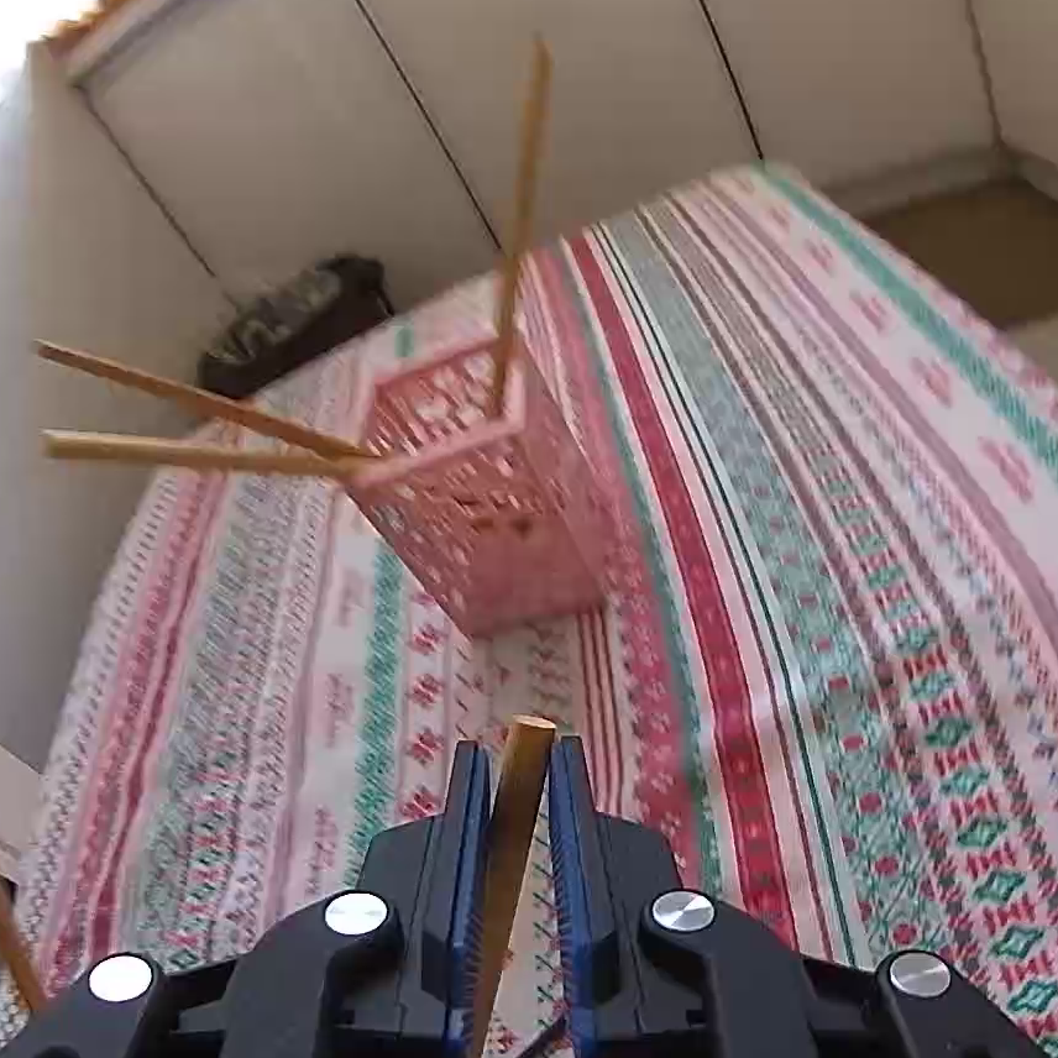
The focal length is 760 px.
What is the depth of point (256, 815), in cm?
30.2
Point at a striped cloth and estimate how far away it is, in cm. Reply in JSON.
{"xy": [906, 664], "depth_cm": 22.1}
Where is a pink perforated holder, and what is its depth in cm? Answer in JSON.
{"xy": [495, 514], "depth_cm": 26.5}
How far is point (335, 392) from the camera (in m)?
0.533
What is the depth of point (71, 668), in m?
0.561
